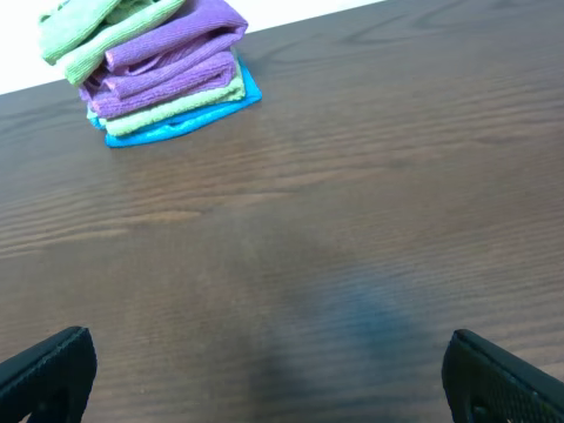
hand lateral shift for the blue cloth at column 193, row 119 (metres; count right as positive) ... -0.075
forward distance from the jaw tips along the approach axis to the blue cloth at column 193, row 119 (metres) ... 0.332
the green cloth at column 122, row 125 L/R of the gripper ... left
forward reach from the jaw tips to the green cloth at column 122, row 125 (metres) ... 0.309
